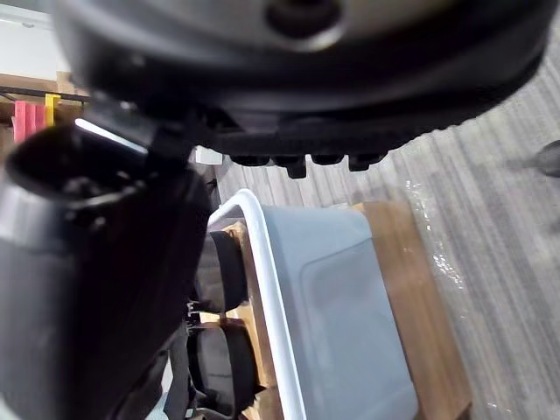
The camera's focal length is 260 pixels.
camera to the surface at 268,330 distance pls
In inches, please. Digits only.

18.2

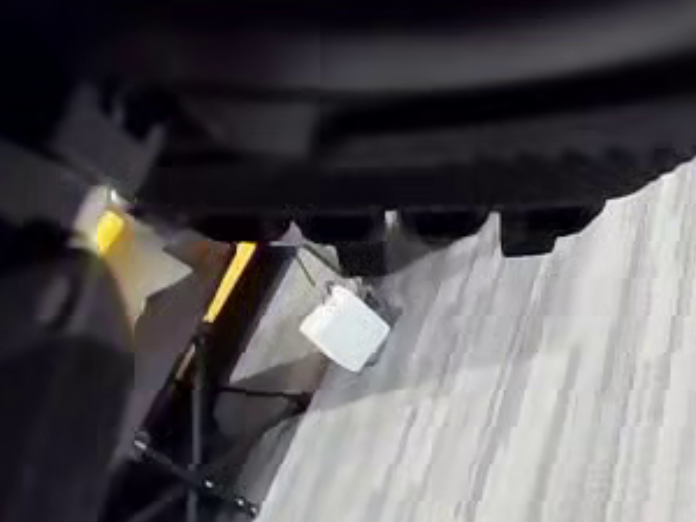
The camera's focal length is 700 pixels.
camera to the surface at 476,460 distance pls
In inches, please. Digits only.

45.8

